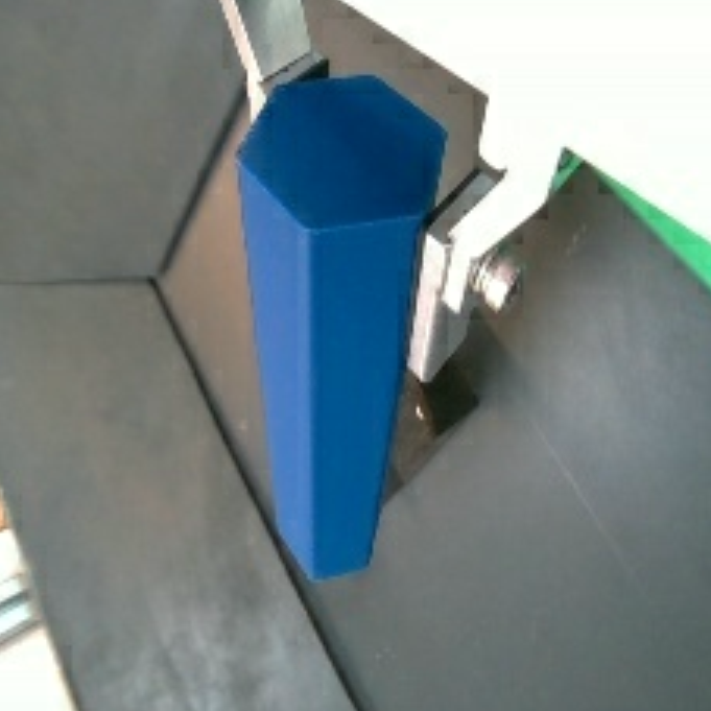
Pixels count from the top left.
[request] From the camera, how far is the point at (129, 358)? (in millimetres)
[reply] 507mm
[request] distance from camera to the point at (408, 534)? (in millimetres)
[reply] 392mm
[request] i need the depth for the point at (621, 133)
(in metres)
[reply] 0.066m
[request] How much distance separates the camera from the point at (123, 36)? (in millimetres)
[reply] 409mm
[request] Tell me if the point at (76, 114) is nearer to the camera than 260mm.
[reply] No
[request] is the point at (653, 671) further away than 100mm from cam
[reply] Yes
